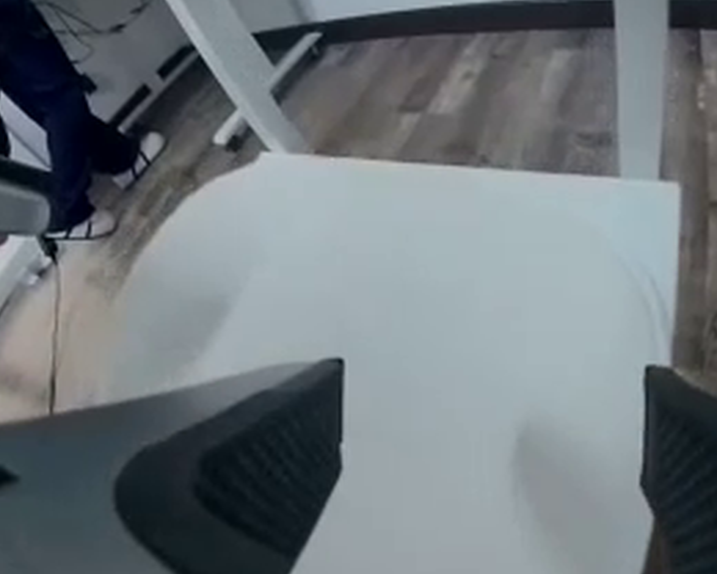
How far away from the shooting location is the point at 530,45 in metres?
0.98

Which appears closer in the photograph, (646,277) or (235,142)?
(646,277)

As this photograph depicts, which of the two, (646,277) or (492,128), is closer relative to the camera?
(646,277)

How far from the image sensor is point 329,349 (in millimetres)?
274

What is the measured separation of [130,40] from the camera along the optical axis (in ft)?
6.29

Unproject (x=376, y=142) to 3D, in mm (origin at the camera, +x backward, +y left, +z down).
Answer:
(-1085, -37, -385)

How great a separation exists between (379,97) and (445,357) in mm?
1129

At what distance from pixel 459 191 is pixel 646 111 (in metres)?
0.14

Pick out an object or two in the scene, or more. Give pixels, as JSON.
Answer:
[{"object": "cushion", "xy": [423, 423]}]

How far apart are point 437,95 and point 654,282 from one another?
1.03 meters

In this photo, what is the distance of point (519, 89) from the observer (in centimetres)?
91.9

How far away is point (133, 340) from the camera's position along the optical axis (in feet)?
1.16

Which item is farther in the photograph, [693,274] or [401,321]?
[693,274]

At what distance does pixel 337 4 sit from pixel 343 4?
25 millimetres

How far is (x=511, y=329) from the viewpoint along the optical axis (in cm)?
21.9

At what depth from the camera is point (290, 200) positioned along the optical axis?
1.159 ft

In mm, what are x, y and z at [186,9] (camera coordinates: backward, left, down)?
(-290, 153, -208)

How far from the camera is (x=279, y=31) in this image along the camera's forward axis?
5.392 ft
